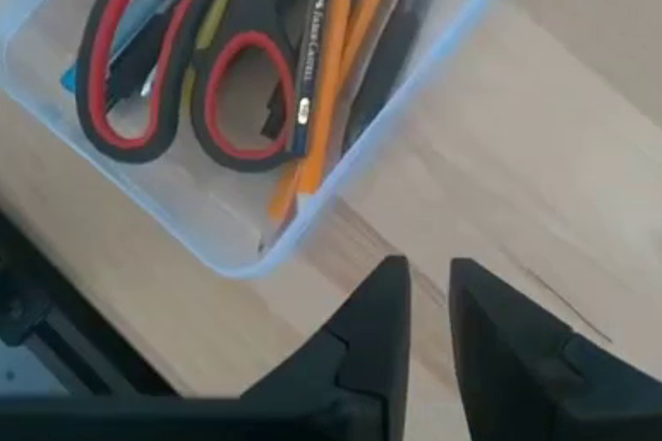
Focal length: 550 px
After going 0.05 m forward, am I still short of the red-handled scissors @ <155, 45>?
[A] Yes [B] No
A
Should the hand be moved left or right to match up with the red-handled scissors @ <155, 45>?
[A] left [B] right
A
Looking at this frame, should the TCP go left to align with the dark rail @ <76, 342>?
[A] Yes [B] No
A
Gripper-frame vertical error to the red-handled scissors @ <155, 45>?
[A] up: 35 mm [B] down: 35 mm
A
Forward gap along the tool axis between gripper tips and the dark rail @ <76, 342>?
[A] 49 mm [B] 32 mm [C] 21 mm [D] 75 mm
D
